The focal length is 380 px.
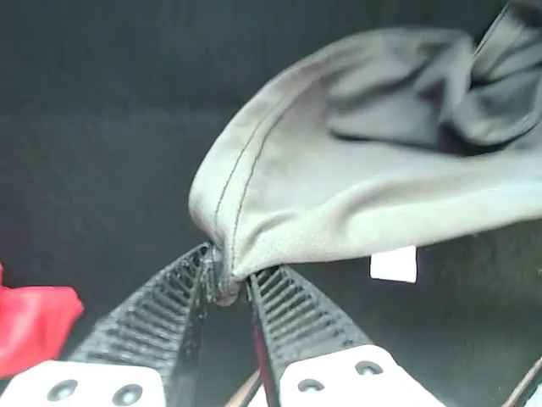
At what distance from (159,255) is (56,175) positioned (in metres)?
0.110

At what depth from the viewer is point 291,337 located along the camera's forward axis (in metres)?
0.090

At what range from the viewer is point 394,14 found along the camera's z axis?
0.285m

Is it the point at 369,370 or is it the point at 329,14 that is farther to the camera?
the point at 329,14

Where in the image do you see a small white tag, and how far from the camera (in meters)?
[394,264], 0.273 meters

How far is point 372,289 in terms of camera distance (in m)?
0.274

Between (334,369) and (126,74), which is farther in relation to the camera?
(126,74)

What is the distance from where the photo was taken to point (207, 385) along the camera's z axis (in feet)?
0.993

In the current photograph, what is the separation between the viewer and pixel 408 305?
0.890 ft

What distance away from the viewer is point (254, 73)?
0.989ft

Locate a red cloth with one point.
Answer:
(34, 326)

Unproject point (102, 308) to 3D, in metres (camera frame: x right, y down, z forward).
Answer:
(-0.128, 0.088, 0.313)

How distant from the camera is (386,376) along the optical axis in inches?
2.97

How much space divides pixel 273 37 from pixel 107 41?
13.6 centimetres

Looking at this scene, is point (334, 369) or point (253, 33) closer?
point (334, 369)

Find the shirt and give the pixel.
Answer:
(355, 187)

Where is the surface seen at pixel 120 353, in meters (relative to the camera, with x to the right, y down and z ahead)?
(-0.030, 0.033, 0.082)

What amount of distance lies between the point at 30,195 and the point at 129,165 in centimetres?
8.8

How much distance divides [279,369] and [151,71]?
0.285m

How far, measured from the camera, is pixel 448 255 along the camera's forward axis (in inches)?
10.88
